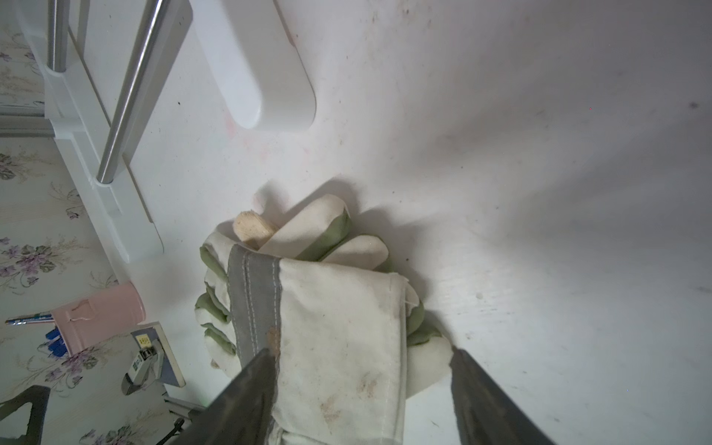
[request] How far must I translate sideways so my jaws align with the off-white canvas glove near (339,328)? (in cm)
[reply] Left by 1.2 cm.
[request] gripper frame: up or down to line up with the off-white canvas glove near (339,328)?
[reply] Down.
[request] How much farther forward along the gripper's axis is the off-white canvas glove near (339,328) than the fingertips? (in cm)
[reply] 4.4 cm.
